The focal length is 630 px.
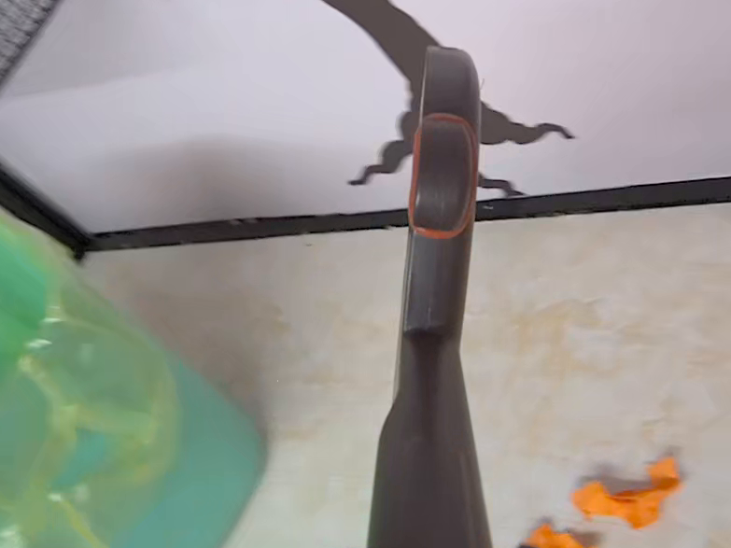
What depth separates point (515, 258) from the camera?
23.31 inches

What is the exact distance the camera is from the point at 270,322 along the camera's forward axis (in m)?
0.69

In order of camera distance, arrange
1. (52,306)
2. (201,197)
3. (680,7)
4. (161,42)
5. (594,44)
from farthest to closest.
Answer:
(201,197), (161,42), (594,44), (680,7), (52,306)

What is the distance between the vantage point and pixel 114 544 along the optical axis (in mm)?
431

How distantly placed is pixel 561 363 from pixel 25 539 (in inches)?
15.25

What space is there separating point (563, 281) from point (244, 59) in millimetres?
361

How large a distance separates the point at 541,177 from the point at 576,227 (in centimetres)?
7.4

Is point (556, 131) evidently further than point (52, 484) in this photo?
Yes

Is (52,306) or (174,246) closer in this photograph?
(52,306)

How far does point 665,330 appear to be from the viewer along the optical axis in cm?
49.1

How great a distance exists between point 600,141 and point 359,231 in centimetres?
27.6

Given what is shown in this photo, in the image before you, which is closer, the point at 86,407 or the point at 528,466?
the point at 86,407

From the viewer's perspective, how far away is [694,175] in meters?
0.57

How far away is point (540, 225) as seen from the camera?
597 mm

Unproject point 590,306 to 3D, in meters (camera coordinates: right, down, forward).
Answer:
(0.197, 0.026, 0.532)

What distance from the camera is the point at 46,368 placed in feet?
1.31

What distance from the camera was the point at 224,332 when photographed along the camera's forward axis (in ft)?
2.35

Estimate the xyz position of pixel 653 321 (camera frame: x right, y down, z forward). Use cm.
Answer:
(23.9, 3.6, 49.8)

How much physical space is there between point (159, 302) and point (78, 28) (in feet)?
0.99

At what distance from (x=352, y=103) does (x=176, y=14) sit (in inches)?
6.87

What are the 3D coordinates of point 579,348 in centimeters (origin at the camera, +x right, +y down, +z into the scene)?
(18.2, 5.8, 51.8)

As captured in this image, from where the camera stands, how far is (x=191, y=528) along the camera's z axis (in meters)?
0.54

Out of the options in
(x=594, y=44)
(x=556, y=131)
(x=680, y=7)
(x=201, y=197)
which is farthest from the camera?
(x=201, y=197)
